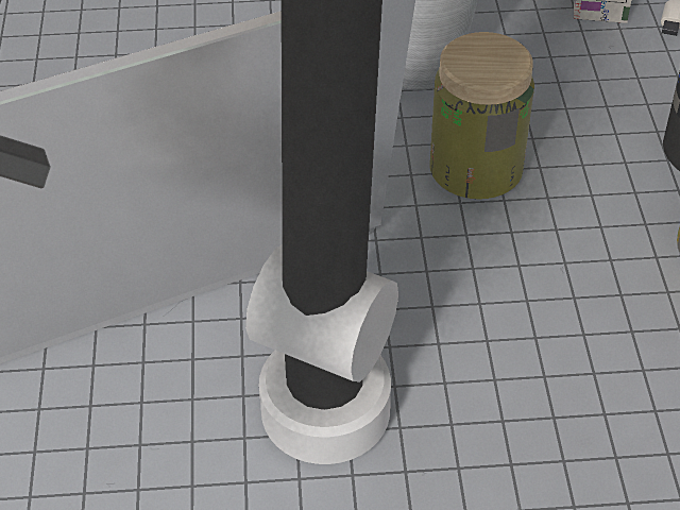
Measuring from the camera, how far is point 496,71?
32.03 inches

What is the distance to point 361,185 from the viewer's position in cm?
60.9

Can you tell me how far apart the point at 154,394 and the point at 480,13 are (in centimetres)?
43.8

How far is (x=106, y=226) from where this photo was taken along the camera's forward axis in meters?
0.720

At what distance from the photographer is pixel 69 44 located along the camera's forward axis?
99.9 centimetres

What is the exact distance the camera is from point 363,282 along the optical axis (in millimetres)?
663

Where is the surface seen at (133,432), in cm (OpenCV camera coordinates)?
(-12.1, 10.4, 74.9)

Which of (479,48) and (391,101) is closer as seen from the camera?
(391,101)

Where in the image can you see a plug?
(673, 16)

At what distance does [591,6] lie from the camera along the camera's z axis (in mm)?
1004

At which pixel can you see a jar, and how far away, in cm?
(481, 115), 81.5 cm

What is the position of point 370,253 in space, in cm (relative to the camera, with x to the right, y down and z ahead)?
(2.0, -0.1, 84.5)

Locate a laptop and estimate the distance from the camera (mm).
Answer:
[111,199], 701 mm

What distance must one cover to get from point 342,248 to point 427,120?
32.7cm

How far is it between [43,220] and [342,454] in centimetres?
21.1

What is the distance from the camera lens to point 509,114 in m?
0.819

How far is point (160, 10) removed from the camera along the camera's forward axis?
1028mm

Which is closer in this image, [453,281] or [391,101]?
[391,101]

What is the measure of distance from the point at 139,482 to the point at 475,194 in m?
0.303
